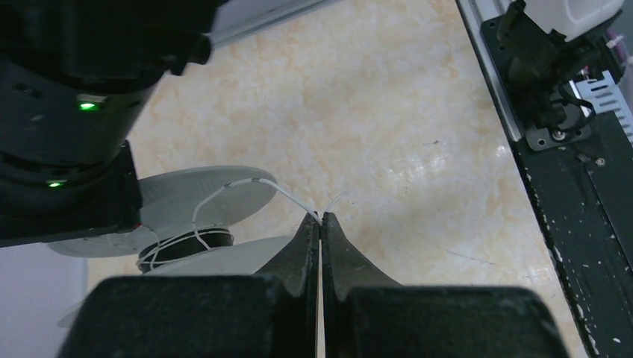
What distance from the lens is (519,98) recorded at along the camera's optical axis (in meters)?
0.416

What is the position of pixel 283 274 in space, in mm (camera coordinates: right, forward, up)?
(-10, 80, -24)

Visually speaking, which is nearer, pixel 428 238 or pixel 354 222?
pixel 428 238

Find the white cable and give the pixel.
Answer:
(295, 200)

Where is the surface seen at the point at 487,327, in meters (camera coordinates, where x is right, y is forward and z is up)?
(0.016, 0.032, -0.015)

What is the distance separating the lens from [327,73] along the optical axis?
0.515 m

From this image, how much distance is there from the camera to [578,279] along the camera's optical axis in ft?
1.194

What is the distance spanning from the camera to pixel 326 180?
476mm

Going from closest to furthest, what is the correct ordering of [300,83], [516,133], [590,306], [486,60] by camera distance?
1. [590,306]
2. [516,133]
3. [486,60]
4. [300,83]

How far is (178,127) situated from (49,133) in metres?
0.500

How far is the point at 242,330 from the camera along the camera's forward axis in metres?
0.031

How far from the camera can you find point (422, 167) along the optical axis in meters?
0.441

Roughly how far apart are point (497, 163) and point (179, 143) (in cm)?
50.4

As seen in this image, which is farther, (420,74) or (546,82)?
(420,74)

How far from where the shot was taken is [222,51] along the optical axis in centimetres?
58.5

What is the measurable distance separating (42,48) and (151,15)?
0.036 m

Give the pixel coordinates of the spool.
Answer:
(216, 195)

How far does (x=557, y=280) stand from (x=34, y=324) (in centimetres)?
74.6

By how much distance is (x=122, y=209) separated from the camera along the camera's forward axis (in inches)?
7.32
